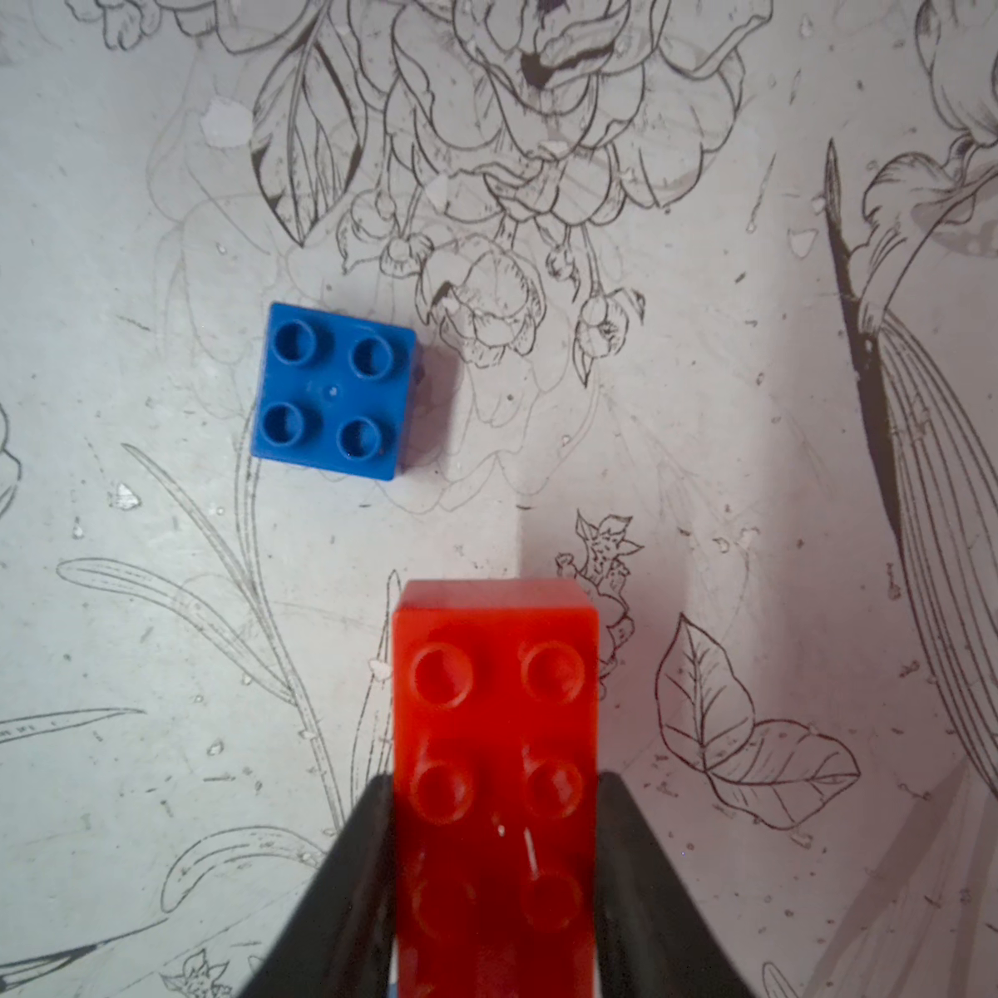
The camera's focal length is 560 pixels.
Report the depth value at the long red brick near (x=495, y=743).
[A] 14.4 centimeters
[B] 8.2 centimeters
[B] 8.2 centimeters
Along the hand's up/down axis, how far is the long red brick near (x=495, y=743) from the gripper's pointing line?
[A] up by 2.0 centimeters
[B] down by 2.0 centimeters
[A] up by 2.0 centimeters
